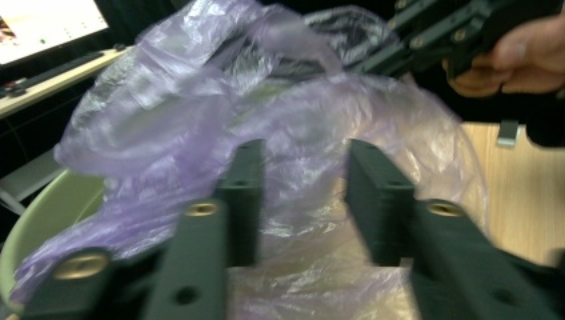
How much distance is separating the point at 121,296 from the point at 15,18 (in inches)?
78.38

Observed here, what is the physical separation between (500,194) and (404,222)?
0.34 metres

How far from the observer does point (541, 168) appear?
1.137 ft

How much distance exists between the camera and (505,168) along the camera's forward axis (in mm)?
361

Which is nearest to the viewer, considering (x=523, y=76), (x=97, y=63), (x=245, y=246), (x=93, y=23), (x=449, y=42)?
(x=245, y=246)

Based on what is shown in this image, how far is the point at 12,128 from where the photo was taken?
156.3 cm

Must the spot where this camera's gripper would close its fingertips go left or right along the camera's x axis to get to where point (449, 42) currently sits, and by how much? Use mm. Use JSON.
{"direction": "right", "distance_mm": 90}

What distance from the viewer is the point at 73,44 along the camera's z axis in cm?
165.6

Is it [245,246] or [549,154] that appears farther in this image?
[549,154]

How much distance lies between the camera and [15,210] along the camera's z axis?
1.48 metres

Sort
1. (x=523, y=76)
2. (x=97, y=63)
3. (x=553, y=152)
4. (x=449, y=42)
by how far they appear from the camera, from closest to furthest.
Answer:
(x=449, y=42)
(x=523, y=76)
(x=553, y=152)
(x=97, y=63)

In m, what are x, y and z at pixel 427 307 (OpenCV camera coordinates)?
(0.034, 0.035, 0.068)

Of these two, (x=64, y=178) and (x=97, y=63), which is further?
(x=97, y=63)

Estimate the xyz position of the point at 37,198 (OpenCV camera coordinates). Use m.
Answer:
(-0.172, 0.027, 0.202)

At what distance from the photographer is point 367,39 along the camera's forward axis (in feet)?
0.64

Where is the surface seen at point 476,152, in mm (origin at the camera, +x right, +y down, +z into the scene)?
(265, -10, 393)

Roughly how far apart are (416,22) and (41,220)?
293 mm

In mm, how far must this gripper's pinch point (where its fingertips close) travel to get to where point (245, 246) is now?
40

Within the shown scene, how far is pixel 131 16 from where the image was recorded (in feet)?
6.20

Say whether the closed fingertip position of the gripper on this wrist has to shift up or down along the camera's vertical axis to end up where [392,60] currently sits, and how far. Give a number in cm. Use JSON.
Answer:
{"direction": "up", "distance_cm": 7.1}

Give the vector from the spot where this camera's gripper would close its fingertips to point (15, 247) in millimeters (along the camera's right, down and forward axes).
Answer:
(-162, 42, 50)

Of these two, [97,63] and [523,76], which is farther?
[97,63]

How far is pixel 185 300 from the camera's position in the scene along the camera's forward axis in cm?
5.2

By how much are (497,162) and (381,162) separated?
372 mm

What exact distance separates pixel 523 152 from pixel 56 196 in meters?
0.51

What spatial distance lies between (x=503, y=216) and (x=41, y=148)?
2156mm

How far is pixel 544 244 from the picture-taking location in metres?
0.28
